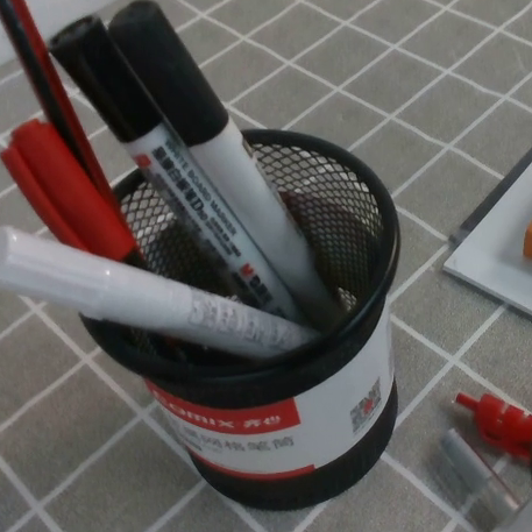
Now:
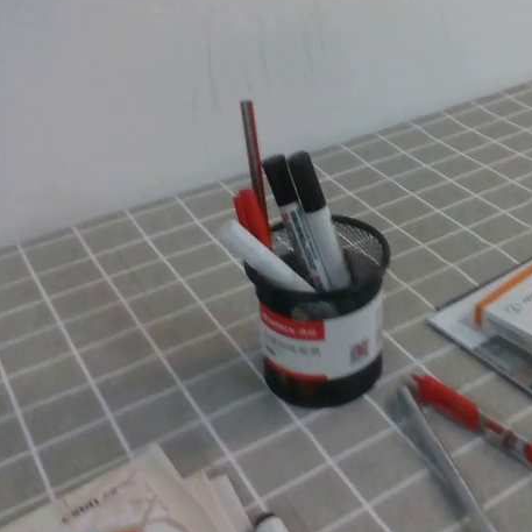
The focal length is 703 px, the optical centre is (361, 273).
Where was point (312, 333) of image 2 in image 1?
[273, 421]
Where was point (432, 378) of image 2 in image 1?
[494, 398]
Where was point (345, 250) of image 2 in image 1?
[287, 198]
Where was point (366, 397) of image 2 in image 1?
[386, 460]
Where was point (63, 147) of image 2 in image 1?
out of view
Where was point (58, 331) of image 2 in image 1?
out of view
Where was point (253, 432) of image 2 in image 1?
out of view
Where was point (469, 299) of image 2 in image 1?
[500, 211]
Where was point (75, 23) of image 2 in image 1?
out of view
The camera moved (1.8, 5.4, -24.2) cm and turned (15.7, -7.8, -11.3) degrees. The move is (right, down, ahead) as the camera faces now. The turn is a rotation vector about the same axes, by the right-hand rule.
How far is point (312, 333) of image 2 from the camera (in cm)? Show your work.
In image 1: (273, 421)
Lens distortion: small
Corrected for the turn = (273, 421) rotated by (-15.7, 7.8, 11.3) degrees = (315, 623)
Disparity in y = 623 − 333 = 290 px
Pixels from centre = 623 − 273 = 350 px
Depth = (focal length × move down − pixels from centre × move ahead) / disparity = (703 × 5.4 − 350 × (-24.2)) / 290 = (3796.2 − (-8470)) / 290 = 12266.2 / 290 = 42.3 cm
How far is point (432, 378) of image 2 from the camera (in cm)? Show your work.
In image 1: (494, 398)
Lens distortion: small
Corrected for the turn = (494, 398) rotated by (-15.7, 7.8, 11.3) degrees = (563, 659)
Disparity in y = 659 − 378 = 281 px
Pixels from centre = 659 − 273 = 386 px
Depth = (focal length × move down − pixels from centre × move ahead) / disparity = (703 × 5.4 − 386 × (-24.2)) / 281 = (3796.2 − (-9341.2)) / 281 = 13137.4 / 281 = 46.8 cm
